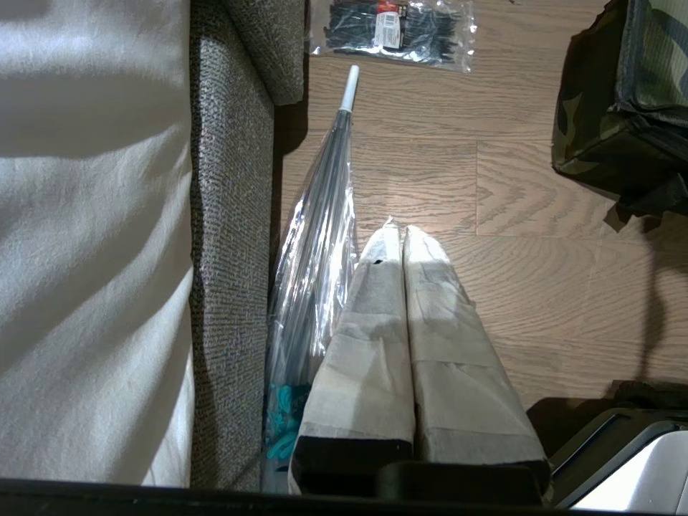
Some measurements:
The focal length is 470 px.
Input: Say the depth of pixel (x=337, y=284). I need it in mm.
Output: 597mm
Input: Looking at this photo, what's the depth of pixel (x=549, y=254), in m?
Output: 0.617m
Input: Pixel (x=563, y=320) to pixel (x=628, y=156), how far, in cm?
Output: 22.2cm
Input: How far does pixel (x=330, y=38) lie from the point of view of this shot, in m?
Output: 0.663m
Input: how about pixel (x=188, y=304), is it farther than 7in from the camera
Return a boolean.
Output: True
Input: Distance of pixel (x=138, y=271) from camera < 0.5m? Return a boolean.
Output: True
